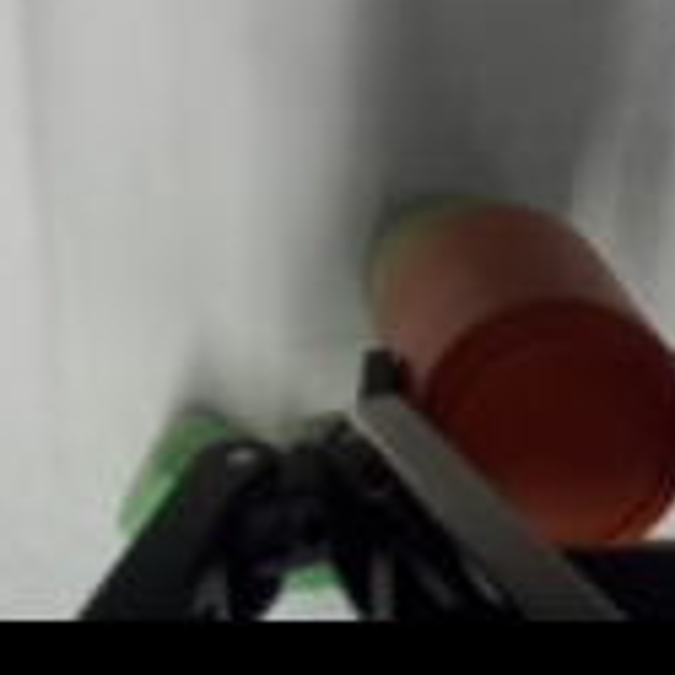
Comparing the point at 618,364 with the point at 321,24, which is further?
the point at 321,24

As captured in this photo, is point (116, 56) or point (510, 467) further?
point (116, 56)

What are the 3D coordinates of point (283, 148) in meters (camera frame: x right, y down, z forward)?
(-0.022, -0.079, 0.270)

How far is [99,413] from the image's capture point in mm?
310

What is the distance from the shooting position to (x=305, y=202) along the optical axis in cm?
27.6

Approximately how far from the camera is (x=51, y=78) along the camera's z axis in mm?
270

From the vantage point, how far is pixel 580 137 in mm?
259

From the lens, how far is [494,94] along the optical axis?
0.257 meters

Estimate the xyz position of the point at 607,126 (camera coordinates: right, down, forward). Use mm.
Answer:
(112, -88, 257)

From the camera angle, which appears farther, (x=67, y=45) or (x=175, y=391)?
(x=175, y=391)

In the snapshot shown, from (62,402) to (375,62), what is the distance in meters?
0.204

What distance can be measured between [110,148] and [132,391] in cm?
10.7

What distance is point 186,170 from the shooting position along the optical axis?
0.905ft

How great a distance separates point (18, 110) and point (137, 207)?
0.197 ft

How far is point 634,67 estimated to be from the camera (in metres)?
0.250

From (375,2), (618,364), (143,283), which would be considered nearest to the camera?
(618,364)

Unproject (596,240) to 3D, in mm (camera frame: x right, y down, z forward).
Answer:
(112, -42, 270)

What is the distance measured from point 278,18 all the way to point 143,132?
0.237ft

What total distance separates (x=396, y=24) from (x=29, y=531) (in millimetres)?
284

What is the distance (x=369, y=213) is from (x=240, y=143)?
6.1 cm

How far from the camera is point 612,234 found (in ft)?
0.882

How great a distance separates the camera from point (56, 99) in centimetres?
27.2

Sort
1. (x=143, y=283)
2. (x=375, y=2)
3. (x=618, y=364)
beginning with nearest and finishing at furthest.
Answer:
1. (x=618, y=364)
2. (x=375, y=2)
3. (x=143, y=283)
